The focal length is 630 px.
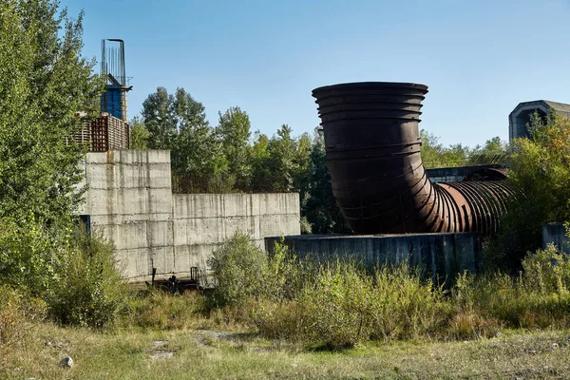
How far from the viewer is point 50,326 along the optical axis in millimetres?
13406

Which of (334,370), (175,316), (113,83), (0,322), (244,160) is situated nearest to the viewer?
(334,370)

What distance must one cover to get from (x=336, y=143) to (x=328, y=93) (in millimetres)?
1391

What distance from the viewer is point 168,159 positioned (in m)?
24.0

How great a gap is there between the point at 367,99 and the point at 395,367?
9.19m

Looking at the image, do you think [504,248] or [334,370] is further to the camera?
[504,248]

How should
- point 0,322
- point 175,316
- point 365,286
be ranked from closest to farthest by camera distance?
point 0,322 → point 365,286 → point 175,316

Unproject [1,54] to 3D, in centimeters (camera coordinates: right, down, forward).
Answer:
(-725, -346, 1605)

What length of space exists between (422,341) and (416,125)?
7.57 meters

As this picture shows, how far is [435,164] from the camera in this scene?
52.0 meters

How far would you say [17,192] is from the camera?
15.9 metres

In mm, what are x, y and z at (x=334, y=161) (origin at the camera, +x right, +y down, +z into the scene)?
(1376, -799, 17312)

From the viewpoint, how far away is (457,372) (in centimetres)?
837

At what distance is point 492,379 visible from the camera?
26.2ft

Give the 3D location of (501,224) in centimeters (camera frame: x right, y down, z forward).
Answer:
(639, 102, 1855)

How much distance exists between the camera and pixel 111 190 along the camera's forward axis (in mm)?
22531

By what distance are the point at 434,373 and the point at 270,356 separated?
3144 mm

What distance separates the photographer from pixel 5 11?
1772cm

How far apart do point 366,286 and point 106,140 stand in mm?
13305

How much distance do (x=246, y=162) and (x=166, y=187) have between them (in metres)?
22.6

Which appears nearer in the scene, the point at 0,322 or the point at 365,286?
the point at 0,322

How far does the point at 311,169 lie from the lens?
124 feet
